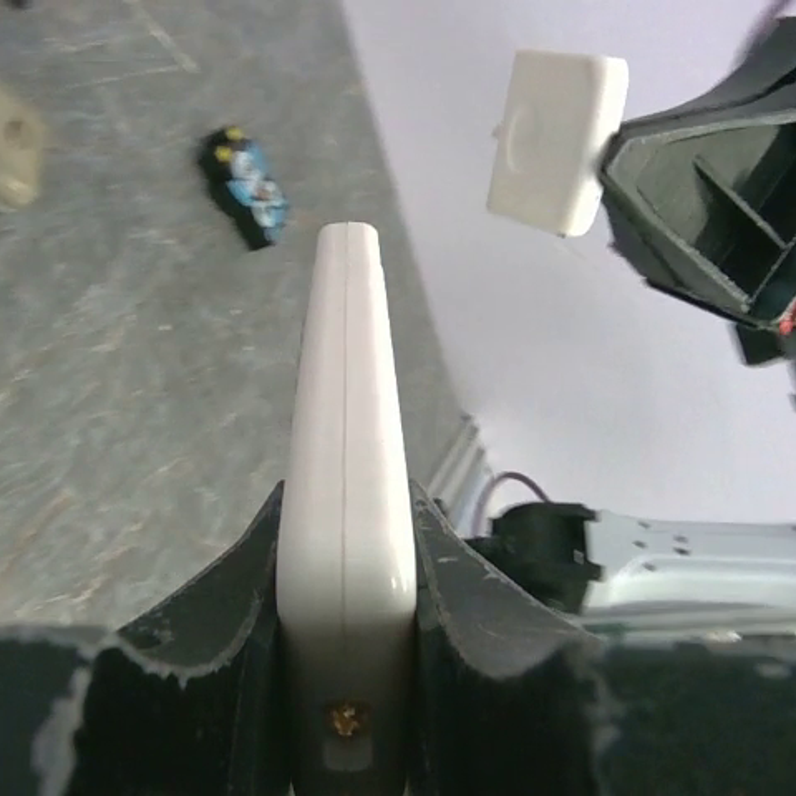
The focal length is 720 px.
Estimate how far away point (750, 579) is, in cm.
50.4
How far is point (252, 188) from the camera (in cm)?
45.7
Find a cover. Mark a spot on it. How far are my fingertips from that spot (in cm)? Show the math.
Where the fingertips would meet: pixel (350, 490), depth: about 14.9 cm
Cover: pixel (554, 133), depth: about 19.6 cm
Forward = object depth - fingertip depth = 19.6 - 14.9 = 4.7 cm
Right of the fingertips: about 5.5 cm
Down from the fingertips: about -9.2 cm
Distance = sqrt(forward^2 + right^2 + down^2) = sqrt(4.7^2 + 5.5^2 + (-9.2)^2) = 11.7 cm
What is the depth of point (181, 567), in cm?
35.7
